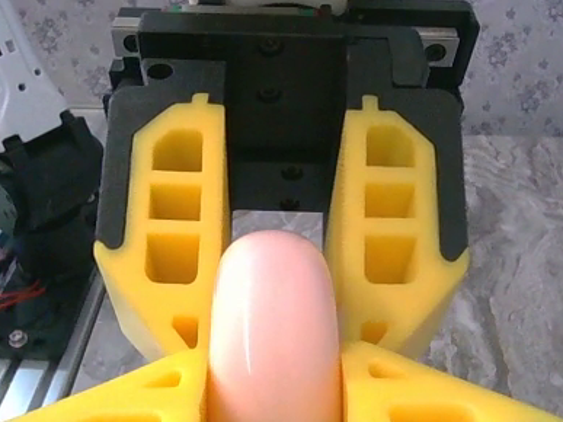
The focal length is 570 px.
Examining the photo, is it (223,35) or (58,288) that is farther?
(58,288)

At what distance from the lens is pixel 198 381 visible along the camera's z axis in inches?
3.16

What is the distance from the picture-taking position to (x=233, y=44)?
0.461 ft

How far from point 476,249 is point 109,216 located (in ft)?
1.601

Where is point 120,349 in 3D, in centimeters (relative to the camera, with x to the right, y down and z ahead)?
(-12.9, 11.0, 46.1)

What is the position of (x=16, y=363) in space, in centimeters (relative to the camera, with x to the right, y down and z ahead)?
(-20.7, 11.8, 44.9)

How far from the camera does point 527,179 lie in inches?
25.25

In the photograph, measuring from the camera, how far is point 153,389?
0.257ft

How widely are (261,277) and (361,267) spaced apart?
0.036m

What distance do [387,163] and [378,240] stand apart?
0.078 ft

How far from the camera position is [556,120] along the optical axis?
29.75 inches

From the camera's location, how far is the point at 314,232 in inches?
22.75

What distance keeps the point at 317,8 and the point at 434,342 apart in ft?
1.222

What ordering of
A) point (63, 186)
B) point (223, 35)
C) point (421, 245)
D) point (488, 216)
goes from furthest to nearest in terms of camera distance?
point (488, 216) → point (63, 186) → point (223, 35) → point (421, 245)

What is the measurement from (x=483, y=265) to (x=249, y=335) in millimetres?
496

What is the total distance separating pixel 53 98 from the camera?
0.429 metres

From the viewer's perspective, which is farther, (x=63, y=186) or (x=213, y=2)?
(x=63, y=186)

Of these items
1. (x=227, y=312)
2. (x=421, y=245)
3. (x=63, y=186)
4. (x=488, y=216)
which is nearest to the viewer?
(x=227, y=312)

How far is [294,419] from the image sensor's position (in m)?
0.077

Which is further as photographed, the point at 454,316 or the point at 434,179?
the point at 454,316

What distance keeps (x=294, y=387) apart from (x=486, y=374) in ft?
1.351

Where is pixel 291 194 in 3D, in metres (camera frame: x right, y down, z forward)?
(0.003, -0.005, 0.165)

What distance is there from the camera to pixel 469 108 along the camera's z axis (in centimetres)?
74.9
